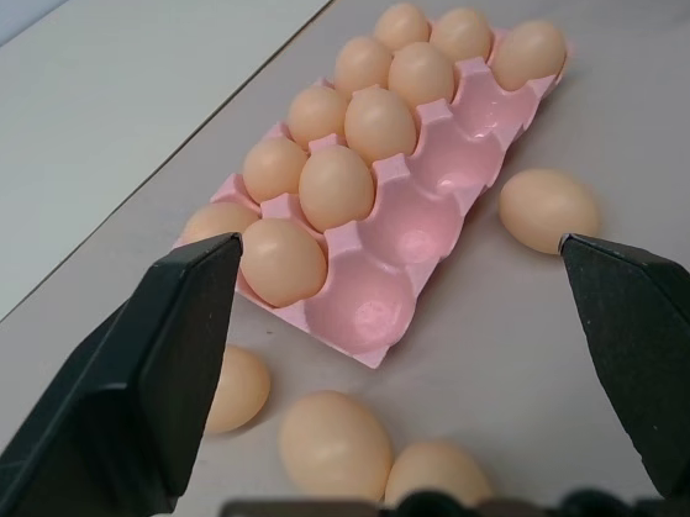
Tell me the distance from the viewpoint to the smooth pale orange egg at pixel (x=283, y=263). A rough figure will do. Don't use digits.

Twenty-two centimetres.

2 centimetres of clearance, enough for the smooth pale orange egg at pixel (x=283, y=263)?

No.

